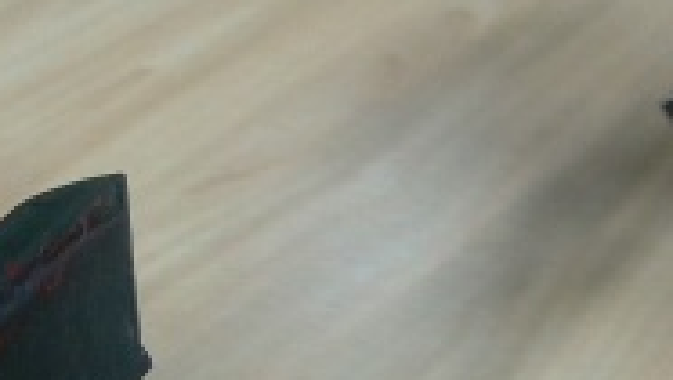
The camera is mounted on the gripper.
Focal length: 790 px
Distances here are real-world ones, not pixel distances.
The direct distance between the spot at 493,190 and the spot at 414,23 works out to 9.0 centimetres.
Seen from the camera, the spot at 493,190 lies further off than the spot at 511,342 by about 3.6 centimetres.
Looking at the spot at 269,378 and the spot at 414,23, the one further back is the spot at 414,23.
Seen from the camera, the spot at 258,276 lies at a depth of 24.9 centimetres.
